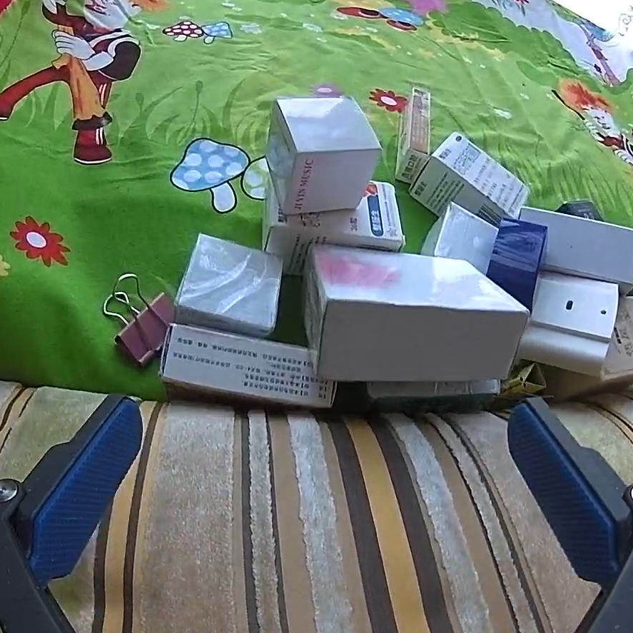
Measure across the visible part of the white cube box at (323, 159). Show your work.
Real size: about 5.5 cm
Endpoints: (321, 97), (325, 212)
Size in pixels = sqrt((325 - 321)^2 + (212 - 97)^2) = 115 px
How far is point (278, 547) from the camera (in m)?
0.118
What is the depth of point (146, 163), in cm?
25.6
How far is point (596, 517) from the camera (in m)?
0.062
